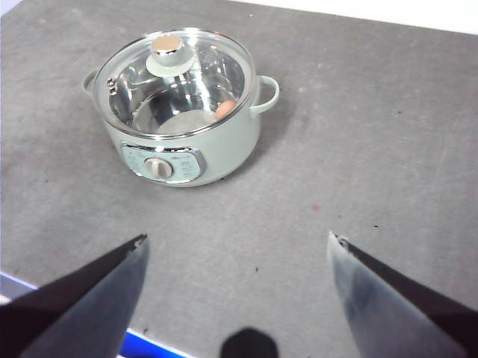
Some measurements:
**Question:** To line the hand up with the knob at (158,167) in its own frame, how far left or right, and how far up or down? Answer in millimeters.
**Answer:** left 119mm / down 83mm

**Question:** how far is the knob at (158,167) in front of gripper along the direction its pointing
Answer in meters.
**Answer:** 0.326m

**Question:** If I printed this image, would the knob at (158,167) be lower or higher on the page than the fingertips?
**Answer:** higher

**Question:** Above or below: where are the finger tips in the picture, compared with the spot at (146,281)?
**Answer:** above

